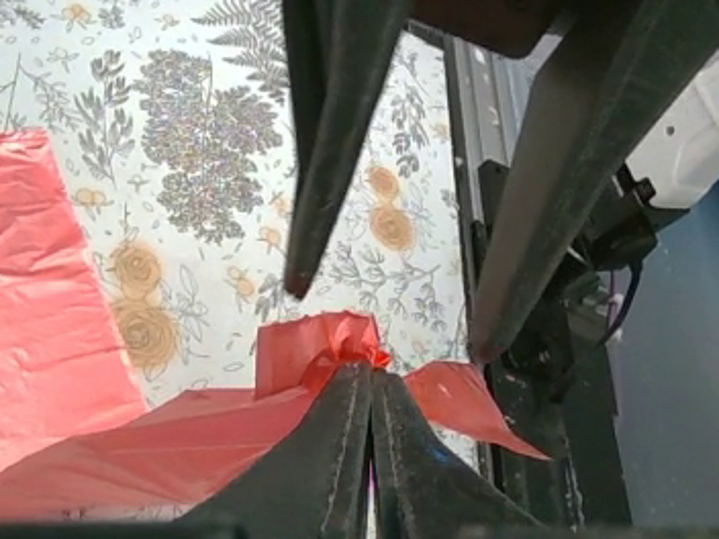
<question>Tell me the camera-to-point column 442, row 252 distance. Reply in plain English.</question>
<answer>About 61.2 centimetres from the camera.</answer>
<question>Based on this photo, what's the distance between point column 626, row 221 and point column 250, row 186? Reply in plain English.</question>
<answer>Just about 25.6 centimetres.</answer>
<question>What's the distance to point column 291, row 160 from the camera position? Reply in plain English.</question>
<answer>It's 57.3 centimetres away.</answer>
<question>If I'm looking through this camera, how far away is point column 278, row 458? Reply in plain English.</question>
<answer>Roughly 9.7 centimetres.</answer>
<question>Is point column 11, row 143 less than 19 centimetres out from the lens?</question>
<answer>No</answer>
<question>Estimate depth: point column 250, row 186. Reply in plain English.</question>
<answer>Roughly 53.9 centimetres.</answer>
